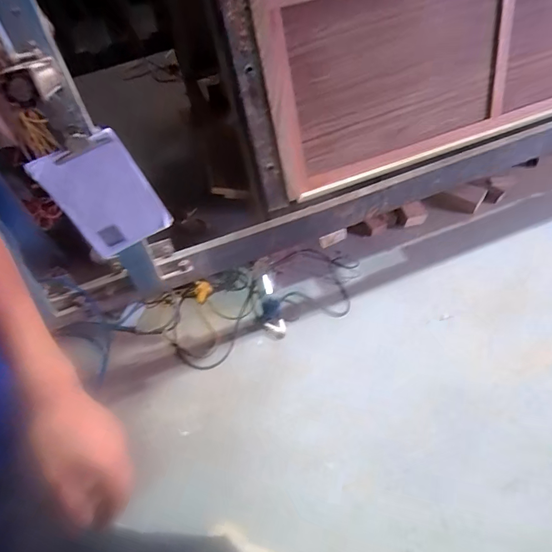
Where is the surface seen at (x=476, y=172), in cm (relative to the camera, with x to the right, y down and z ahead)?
(70.9, -36.4, 137.8)

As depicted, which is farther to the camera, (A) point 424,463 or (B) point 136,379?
(B) point 136,379

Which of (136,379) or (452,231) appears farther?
(452,231)

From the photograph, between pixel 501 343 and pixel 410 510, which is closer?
pixel 410 510

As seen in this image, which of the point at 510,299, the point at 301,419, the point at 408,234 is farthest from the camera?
the point at 408,234

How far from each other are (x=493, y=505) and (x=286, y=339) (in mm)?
799

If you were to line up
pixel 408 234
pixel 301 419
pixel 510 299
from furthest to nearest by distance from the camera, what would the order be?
pixel 408 234, pixel 510 299, pixel 301 419

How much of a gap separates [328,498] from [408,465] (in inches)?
10.53

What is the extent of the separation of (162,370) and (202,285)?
0.369 meters

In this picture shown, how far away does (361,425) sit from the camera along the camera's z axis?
129.0 cm

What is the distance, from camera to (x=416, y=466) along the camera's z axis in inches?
47.32

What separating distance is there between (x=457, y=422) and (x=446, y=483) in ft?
0.615

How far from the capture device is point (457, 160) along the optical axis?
140.9cm

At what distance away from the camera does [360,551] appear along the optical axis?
3.650ft

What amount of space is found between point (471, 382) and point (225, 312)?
0.914 metres

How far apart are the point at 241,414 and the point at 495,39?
1606 mm

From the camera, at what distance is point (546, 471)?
3.765ft

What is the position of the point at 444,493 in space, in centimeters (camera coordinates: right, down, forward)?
(49.6, 64.0, 114.9)

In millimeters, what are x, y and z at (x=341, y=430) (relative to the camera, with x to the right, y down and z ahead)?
(216, 511, 1295)

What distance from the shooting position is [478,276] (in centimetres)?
153.8

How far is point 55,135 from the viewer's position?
1507 millimetres

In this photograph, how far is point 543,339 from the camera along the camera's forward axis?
1344 millimetres

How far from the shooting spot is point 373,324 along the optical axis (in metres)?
1.462
